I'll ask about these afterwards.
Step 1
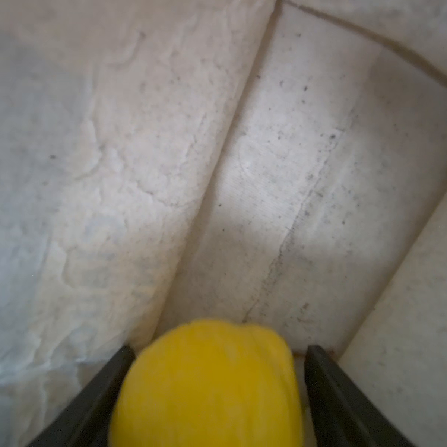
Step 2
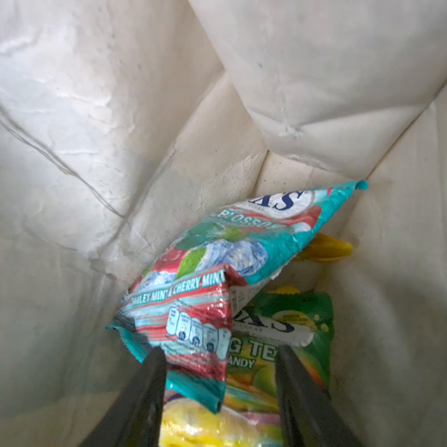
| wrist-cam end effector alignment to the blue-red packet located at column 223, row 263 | Right: 0.3cm, then up: 1.4cm |
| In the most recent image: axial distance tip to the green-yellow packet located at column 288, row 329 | 5.3cm |
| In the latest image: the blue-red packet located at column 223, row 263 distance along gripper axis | 3.8cm |
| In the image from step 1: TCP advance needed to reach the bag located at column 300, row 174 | 3.5cm |
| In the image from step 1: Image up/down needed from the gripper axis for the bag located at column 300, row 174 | Up |
